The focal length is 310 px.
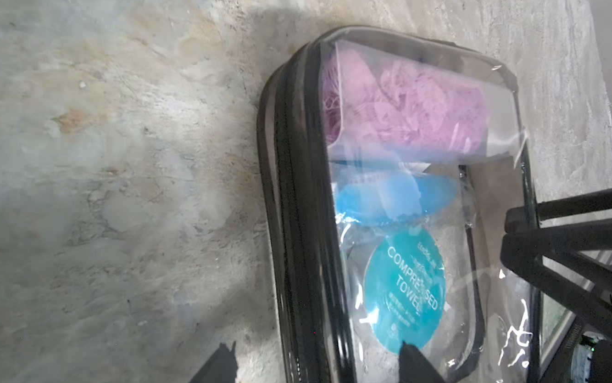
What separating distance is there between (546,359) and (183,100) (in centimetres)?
32.9

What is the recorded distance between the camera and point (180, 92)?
0.391ft

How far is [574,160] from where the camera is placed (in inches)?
12.57

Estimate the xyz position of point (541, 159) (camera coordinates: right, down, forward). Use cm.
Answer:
(22.0, -2.8, 27.8)

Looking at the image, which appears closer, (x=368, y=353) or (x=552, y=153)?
(x=368, y=353)

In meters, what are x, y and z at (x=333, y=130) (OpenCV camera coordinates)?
(0.010, -0.020, 0.108)

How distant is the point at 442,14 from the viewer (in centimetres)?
20.6

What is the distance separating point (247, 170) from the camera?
132 millimetres

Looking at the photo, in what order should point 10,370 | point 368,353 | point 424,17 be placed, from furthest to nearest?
point 424,17 → point 368,353 → point 10,370

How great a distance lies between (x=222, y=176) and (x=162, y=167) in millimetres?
22

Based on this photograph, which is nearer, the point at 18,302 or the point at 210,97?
the point at 18,302

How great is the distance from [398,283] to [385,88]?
0.080m

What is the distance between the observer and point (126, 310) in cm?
10.9

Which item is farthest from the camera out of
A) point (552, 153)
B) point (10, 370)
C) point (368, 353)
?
point (552, 153)

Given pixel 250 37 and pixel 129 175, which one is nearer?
pixel 129 175

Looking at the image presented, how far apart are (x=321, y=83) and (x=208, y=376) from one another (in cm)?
8.6

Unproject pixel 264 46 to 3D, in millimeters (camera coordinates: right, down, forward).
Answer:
(-19, -61, 137)

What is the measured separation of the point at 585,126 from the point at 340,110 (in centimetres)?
39.1

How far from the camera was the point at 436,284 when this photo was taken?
0.152 meters

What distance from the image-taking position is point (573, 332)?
0.907 feet

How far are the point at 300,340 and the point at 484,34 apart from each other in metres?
0.250

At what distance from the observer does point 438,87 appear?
13.6 centimetres

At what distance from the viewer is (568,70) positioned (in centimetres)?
31.8
